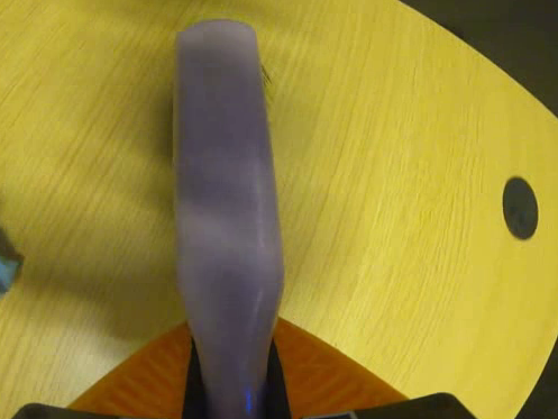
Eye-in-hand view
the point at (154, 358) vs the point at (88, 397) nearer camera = The point at (88, 397).
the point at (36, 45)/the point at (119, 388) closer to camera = The point at (119, 388).
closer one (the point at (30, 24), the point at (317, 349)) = The point at (317, 349).
